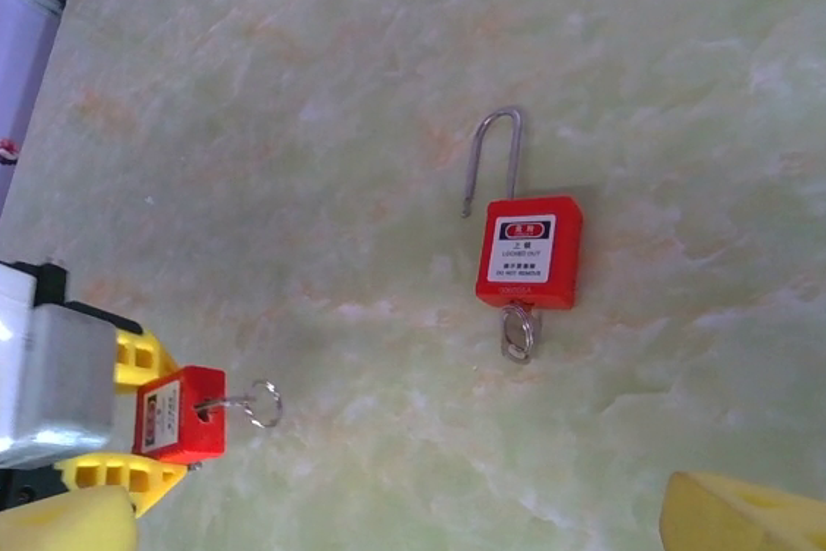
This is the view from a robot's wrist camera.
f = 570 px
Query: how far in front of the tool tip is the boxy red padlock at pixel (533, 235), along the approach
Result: roughly 16.0 cm
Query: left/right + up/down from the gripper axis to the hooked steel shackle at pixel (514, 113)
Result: right by 6.2 cm, up by 3.0 cm
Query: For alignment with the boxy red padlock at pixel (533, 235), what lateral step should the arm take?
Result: right by 6.1 cm
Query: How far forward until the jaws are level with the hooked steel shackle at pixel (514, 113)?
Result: roughly 22.6 cm
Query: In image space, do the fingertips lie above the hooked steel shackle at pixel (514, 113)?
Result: no
